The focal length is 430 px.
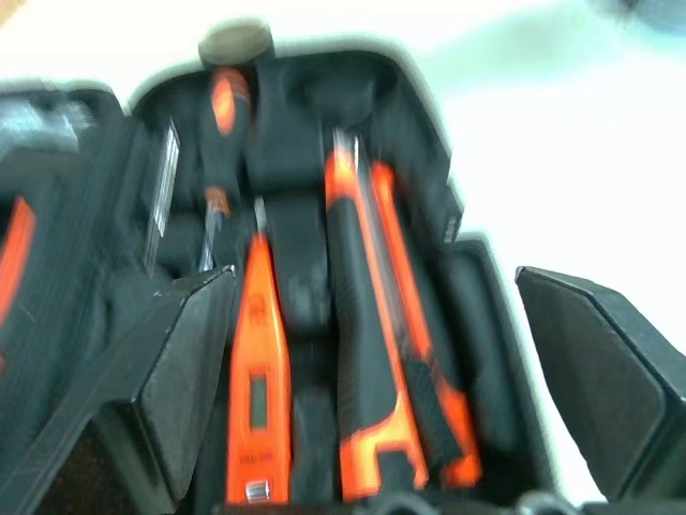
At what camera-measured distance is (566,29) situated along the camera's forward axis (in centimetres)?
26.9

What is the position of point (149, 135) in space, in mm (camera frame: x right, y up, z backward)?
(-92, 60, -202)

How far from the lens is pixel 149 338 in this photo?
6.7 centimetres

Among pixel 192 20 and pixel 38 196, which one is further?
pixel 192 20

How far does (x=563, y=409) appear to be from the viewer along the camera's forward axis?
0.082 meters

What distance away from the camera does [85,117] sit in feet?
0.710

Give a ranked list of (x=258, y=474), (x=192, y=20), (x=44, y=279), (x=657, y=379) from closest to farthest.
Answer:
1. (x=657, y=379)
2. (x=258, y=474)
3. (x=44, y=279)
4. (x=192, y=20)

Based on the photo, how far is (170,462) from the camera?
66mm

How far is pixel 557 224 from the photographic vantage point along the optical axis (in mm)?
182

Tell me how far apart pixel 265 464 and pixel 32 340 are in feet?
0.287

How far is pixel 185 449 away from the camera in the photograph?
0.072 metres

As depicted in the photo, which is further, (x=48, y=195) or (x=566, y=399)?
(x=48, y=195)

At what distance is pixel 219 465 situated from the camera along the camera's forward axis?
125mm

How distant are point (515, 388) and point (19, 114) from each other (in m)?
0.264

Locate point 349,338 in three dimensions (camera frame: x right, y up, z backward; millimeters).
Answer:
(3, -26, -141)

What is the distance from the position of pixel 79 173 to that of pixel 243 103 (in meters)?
0.084

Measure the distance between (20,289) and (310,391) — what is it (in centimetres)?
10.8

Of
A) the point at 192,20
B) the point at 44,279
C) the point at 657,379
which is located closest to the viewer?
the point at 657,379

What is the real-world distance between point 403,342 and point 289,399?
0.134 feet

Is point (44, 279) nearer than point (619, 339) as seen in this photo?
No

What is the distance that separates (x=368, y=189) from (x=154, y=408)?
0.437ft

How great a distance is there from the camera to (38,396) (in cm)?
12.9

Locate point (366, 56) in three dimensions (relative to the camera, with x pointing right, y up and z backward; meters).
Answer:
(0.013, 0.112, -0.230)
